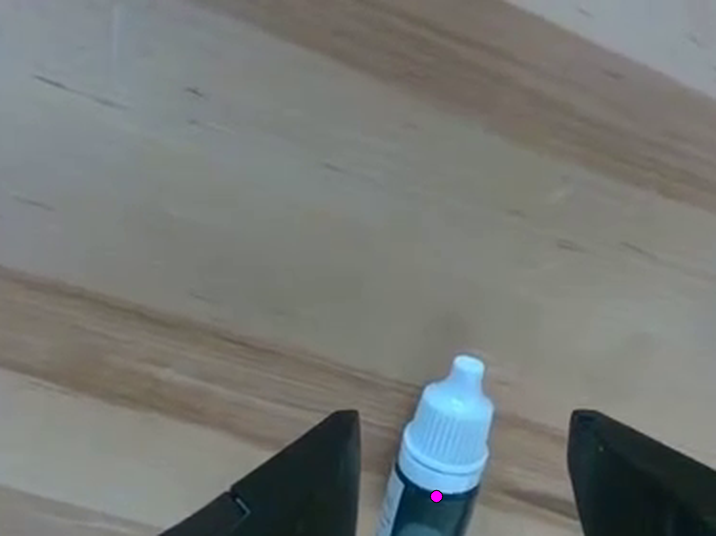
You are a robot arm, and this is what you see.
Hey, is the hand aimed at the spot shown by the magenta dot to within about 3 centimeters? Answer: yes
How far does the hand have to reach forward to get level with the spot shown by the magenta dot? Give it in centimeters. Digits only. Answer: 0.9
